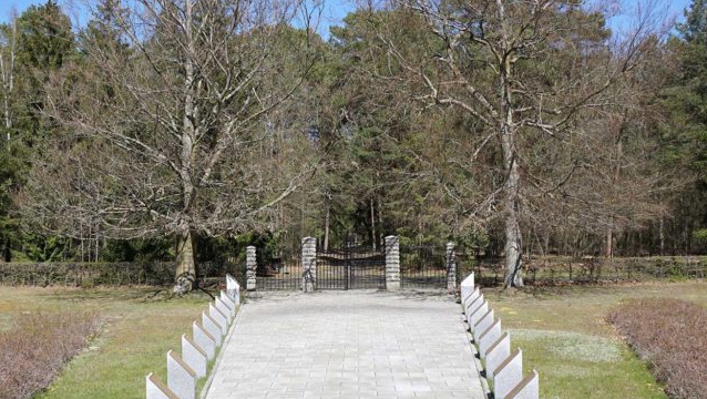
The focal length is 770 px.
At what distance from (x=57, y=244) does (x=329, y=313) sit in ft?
62.7

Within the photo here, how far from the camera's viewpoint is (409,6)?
25.0 m

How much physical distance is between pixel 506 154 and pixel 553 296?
4.99 m

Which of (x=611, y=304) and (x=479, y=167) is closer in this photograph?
(x=611, y=304)

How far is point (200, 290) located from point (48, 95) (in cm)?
845

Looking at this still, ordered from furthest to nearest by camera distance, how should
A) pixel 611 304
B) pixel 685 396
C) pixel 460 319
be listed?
pixel 611 304
pixel 460 319
pixel 685 396

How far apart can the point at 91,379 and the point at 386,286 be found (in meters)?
15.2

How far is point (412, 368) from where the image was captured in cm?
1336

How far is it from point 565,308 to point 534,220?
4.11m

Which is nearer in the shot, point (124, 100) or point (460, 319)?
point (460, 319)

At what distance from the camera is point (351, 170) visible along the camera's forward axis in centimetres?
4235

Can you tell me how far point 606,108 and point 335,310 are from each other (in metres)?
12.4

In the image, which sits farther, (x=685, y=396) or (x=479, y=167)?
(x=479, y=167)

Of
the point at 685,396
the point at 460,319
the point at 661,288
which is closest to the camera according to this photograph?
the point at 685,396

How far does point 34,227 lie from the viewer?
1186 inches

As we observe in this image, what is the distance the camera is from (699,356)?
12.2 meters

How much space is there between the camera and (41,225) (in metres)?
29.0

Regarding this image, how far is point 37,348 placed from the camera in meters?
13.5

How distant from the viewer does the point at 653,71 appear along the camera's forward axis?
2989 centimetres

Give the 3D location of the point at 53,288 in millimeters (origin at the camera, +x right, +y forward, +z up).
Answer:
(-11508, 29378, -3419)

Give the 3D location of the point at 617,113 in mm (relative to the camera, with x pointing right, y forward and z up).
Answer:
(8937, 26022, 2912)

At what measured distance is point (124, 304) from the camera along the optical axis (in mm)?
24268

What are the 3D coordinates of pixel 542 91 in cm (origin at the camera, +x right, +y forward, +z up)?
(694, 2819, 398)
